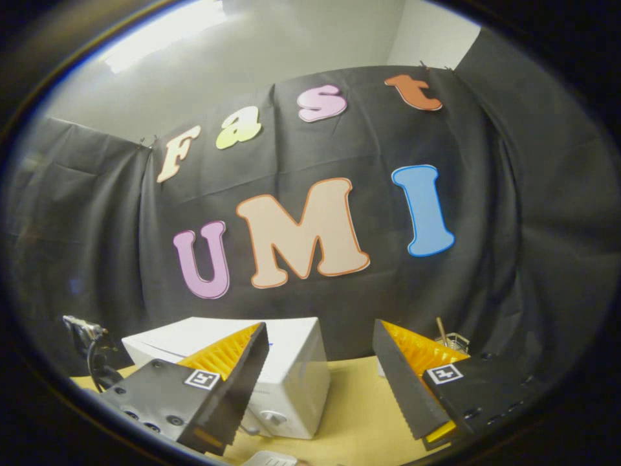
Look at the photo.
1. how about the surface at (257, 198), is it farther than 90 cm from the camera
No.
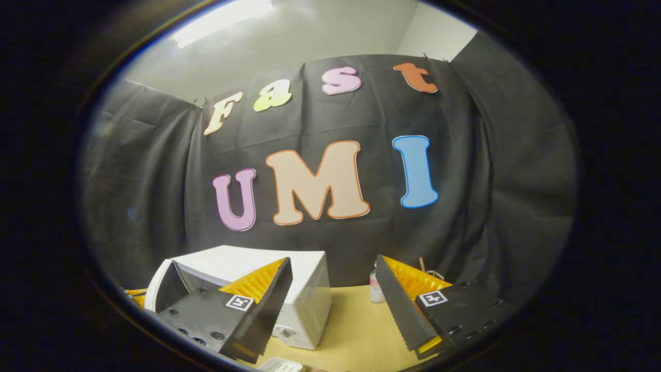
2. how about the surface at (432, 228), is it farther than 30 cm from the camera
Yes.
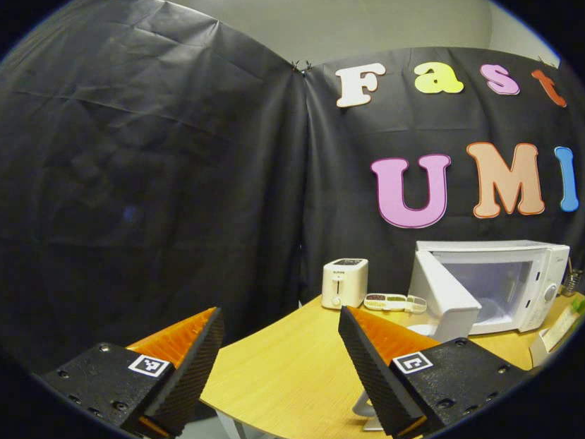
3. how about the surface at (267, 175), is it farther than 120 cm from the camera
No.
